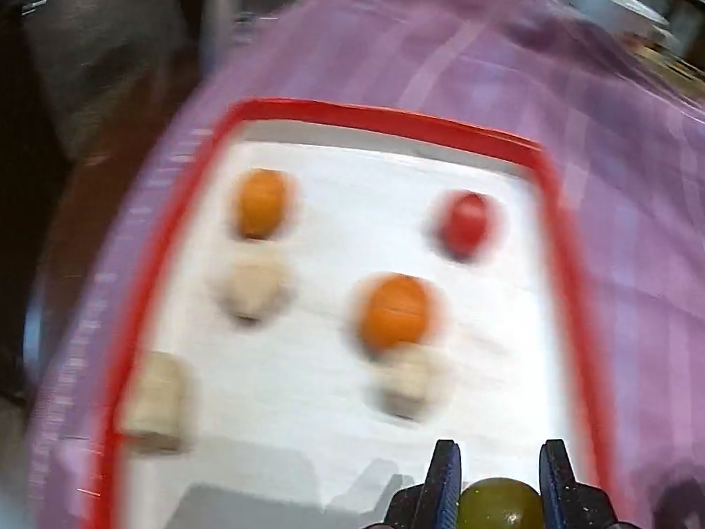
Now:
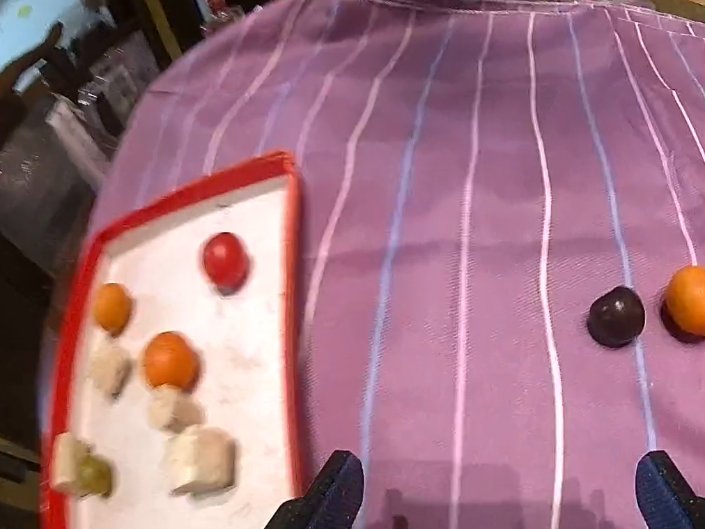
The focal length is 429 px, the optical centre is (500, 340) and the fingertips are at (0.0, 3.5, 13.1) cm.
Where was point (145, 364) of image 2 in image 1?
[376, 305]
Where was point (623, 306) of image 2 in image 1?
out of view
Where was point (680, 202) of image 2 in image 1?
out of view
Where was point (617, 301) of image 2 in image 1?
out of view
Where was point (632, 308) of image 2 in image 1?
out of view
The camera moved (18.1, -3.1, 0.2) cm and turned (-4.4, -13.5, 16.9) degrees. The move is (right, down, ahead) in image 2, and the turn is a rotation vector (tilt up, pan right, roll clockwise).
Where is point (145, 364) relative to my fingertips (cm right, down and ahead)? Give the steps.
In image 1: (376, 305)
Lens distortion: too large to triangulate
Depth by eye ~ 17.7 cm
Right of the camera ~ -19.7 cm
Down from the camera ~ 1.3 cm
Offset = (right, down, depth) - fingertips = (-19.7, 1.3, 17.7) - (0.0, 3.5, 13.1) = (-19.7, -2.2, 4.6) cm
Between the fingers? no
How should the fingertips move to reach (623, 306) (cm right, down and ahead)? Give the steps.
In image 1: out of view, so can't triangulate
Depth by eye ~ 19.5 cm
Right of the camera = (x - centre x) * depth / focal length = (623 - 500) * 19.5 / 429 = 5.6 cm
Down from the camera = (y - centre y) * depth / focal length = (306 - 340) * 19.5 / 429 = -1.5 cm
Offset = (right, down, depth) - fingertips = (5.6, -1.5, 19.5) - (0.0, 3.5, 13.1) = (5.6, -5.0, 6.4) cm
Between the fingers? no
